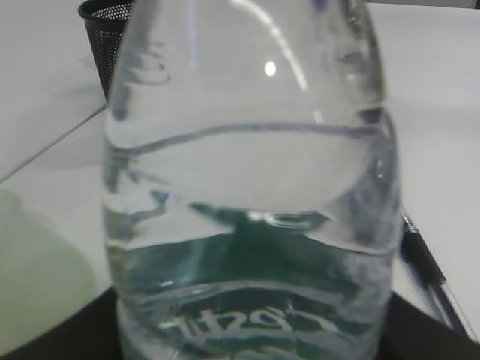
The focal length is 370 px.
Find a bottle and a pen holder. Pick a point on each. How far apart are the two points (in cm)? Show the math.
Bottle: pixel (250, 198), depth ~ 23.0 cm
Pen holder: pixel (106, 29), depth ~ 22.0 cm
Difference across the image ~ 13.3 cm
Depth difference = 23.0 - 22.0 = 1.0 cm
Total distance = sqrt(difference across the image**2 + depth difference**2) = sqrt(13.3**2 + 1.0**2) = 13.3 cm
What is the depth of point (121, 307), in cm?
7.8
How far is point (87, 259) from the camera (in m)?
0.200
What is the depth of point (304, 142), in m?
0.282
